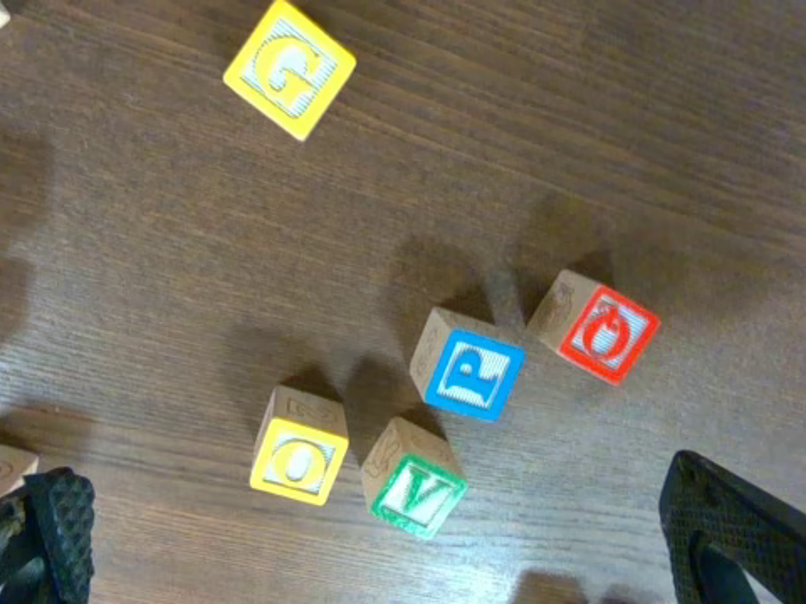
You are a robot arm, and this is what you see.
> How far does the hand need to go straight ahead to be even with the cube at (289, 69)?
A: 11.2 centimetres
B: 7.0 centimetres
A: 11.2 centimetres
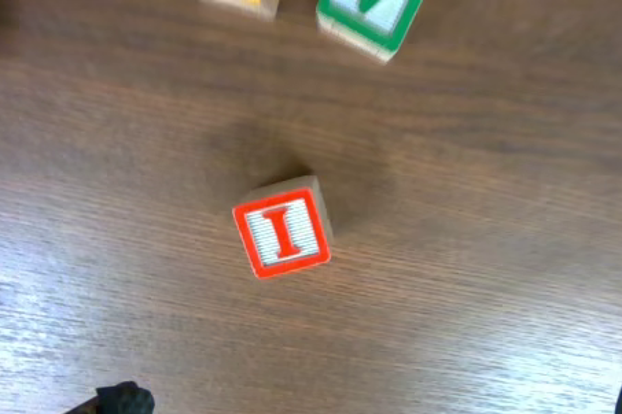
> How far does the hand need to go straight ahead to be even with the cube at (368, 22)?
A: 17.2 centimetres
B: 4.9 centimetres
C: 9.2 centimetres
C: 9.2 centimetres
